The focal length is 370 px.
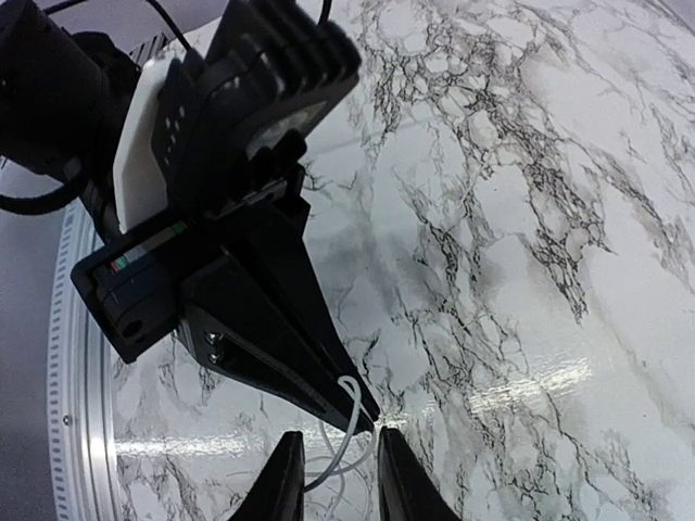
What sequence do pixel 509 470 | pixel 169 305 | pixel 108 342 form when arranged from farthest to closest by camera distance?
pixel 108 342, pixel 509 470, pixel 169 305

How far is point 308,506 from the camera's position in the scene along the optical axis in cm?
20.9

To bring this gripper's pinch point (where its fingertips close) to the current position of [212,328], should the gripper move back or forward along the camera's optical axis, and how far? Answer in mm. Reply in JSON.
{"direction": "forward", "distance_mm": 23}

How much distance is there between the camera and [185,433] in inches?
9.95

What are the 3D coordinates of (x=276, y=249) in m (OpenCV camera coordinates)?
(-0.021, -0.003, 0.127)

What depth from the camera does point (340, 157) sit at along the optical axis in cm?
30.3

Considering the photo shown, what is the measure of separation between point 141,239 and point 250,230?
37 mm

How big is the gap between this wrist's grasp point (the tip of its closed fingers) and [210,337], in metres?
0.07

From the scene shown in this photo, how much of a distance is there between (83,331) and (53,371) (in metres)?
0.07

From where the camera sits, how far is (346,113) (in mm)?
319

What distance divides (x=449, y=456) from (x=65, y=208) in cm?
53.5

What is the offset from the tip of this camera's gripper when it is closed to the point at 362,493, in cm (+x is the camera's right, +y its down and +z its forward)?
(1.4, 9.6, 11.0)

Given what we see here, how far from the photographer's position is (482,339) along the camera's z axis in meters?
0.22

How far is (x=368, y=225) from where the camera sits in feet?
0.89

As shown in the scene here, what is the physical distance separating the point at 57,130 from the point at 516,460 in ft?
0.93

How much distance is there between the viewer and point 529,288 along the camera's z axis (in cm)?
22.1

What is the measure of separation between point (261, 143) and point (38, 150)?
0.10 m

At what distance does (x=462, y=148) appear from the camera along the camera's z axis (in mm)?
273

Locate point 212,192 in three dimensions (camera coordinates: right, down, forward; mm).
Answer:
(-30, -15, 85)

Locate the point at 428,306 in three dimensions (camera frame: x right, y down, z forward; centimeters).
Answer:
(5.8, 3.2, 23.7)

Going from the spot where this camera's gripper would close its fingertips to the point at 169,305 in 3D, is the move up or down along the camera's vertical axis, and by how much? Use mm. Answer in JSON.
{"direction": "up", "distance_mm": 36}

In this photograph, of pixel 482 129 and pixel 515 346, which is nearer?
pixel 515 346

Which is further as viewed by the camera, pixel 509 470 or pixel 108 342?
pixel 108 342

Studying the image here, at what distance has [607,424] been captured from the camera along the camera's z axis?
17.3cm

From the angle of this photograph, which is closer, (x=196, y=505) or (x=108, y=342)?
(x=196, y=505)

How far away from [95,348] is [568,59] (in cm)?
54.2

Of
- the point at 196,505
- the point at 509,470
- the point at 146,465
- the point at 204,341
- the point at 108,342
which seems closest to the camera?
the point at 204,341
